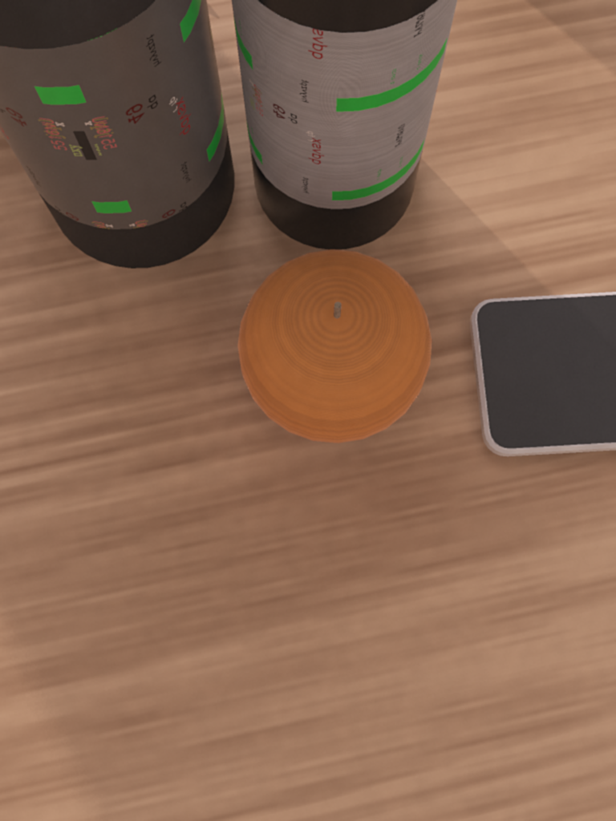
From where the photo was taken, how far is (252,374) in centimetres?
33.8

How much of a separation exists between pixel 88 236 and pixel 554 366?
0.210 m

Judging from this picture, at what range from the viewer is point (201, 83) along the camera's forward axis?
0.315 meters

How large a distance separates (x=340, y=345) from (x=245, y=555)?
10.6 cm

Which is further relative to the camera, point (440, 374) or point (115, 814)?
point (440, 374)

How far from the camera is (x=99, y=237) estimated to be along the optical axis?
0.377m

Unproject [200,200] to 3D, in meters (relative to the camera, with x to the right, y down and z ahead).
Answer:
(-0.045, -0.089, 0.373)

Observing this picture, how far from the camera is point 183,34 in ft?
0.930

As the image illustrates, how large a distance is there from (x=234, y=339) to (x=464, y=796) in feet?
0.698

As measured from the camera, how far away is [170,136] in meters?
0.318

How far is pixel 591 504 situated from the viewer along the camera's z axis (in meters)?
0.376

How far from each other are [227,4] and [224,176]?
0.375ft

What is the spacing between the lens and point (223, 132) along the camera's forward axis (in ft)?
1.198

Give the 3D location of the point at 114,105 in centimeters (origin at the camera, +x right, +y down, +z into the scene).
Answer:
(-6.3, -9.9, 28.6)

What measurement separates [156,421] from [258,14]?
0.179 m

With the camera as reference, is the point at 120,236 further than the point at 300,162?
Yes

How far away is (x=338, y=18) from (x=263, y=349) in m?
0.120

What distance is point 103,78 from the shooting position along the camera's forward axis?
0.273 meters

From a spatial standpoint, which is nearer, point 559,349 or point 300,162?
point 300,162

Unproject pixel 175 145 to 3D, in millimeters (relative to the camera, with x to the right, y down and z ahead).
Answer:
(-49, -98, 325)

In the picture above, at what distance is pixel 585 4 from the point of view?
44.0cm
